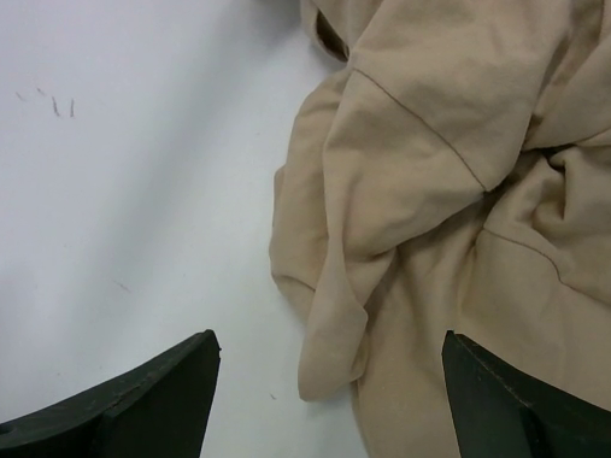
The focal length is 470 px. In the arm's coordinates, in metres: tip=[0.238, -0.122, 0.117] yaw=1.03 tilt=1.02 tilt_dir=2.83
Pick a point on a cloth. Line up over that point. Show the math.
Cloth: at (507, 175)
Spot straight below the gripper: (408, 340)
Gap right in the image ~ 0.055 m
Gap up in the image ~ 0.074 m
Image right, in the arm's axes = (cos(yaw), sin(yaw)) = (cos(1.03), sin(1.03)) = (0.515, 0.857)
Image up, in the arm's axes = (-sin(yaw), cos(yaw)) = (-0.857, 0.515)
Move = gap right * image right + gap up * image up = 0.055 * (0.515, 0.857) + 0.074 * (-0.857, 0.515) = (-0.035, 0.085) m
Target = tip + move = (0.238, -0.122) + (-0.035, 0.085) = (0.203, -0.037) m
Length of the move = sqrt((-0.035)**2 + 0.085**2) = 0.092 m
Already lined up (within 0.02 m)? 0.092 >= 0.02, so no
